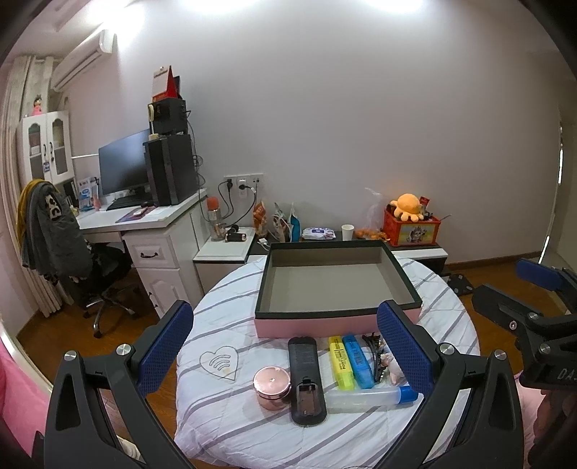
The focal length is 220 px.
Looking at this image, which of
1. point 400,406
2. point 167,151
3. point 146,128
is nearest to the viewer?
point 400,406

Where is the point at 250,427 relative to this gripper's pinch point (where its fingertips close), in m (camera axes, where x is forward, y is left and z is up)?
(0.068, 0.040, -0.201)

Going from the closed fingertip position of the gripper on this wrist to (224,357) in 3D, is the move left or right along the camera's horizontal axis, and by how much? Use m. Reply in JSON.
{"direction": "left", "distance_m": 0.091}

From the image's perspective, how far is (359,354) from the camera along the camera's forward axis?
28.5 centimetres

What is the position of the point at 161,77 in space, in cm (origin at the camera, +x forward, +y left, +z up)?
(83.1, 65.3, 85.8)

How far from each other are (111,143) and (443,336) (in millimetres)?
1829

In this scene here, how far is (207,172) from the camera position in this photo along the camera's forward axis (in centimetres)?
131.1

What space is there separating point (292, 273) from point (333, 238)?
84.4 cm

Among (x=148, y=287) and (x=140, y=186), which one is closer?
(x=148, y=287)

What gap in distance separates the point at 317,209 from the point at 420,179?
72.6cm

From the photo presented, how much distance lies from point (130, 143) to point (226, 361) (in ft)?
4.663

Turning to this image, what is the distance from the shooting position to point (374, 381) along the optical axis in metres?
0.242

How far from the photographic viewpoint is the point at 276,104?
1.111m

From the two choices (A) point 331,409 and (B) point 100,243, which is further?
(B) point 100,243

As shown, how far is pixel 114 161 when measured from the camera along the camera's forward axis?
112.1 cm

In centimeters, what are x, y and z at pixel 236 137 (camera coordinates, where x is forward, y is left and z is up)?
(120.6, 27.9, 59.3)

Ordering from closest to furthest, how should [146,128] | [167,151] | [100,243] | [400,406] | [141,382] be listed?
[141,382]
[400,406]
[167,151]
[100,243]
[146,128]

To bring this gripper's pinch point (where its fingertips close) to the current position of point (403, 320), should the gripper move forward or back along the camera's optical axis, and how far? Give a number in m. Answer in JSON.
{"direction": "back", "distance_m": 0.048}

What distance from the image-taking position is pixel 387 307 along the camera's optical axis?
0.311 feet

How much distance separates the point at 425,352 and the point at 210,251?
122.2 centimetres

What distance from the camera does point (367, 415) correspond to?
19.9cm

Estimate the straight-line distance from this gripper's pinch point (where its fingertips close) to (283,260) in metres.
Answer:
0.400

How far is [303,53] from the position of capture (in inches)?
37.95

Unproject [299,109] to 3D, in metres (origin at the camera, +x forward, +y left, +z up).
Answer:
(1.116, -0.092, 0.730)

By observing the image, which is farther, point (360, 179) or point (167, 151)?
point (360, 179)

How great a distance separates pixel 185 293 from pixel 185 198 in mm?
504

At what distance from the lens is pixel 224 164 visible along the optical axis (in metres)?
1.284
